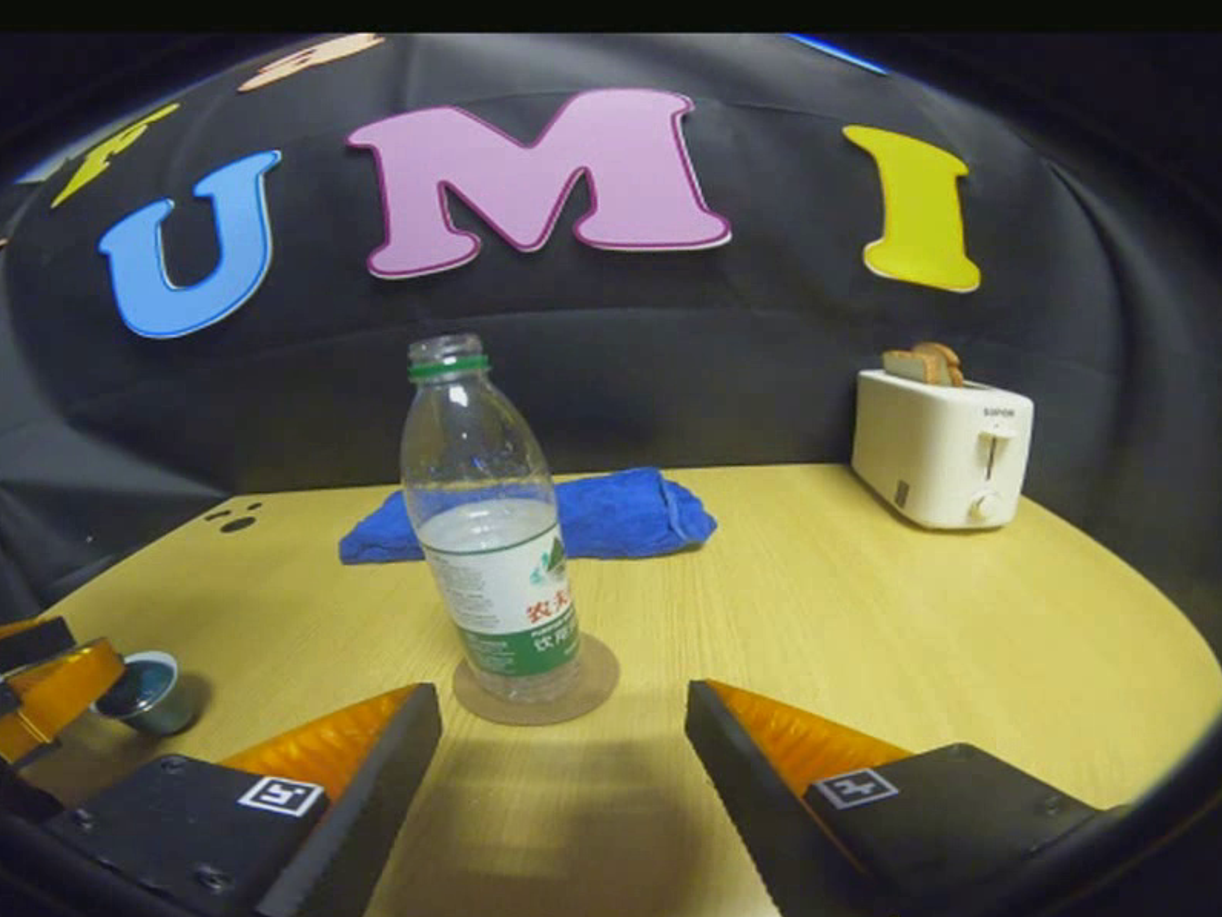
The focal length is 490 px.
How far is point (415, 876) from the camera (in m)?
0.153
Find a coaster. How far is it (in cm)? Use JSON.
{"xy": [577, 701], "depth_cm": 25.7}
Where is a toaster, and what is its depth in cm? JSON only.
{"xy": [940, 432], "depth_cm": 32.1}
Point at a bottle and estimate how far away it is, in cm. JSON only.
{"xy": [475, 467], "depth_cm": 19.3}
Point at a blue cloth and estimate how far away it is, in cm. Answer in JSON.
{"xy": [633, 513], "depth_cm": 44.7}
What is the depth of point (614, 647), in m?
0.302
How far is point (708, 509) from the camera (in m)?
0.475
